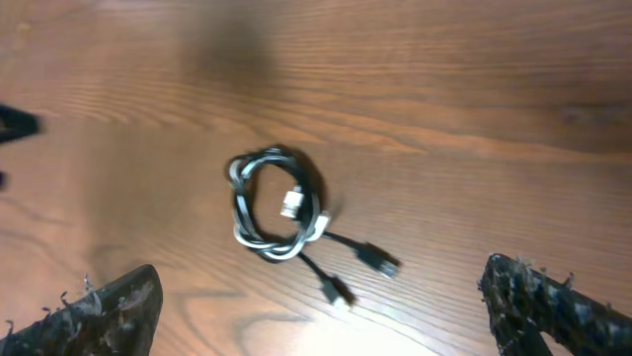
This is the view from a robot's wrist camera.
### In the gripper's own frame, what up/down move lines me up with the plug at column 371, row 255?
12.0 cm down.

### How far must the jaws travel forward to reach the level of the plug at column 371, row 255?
17.0 cm.

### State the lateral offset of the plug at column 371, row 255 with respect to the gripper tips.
5.4 cm to the right.

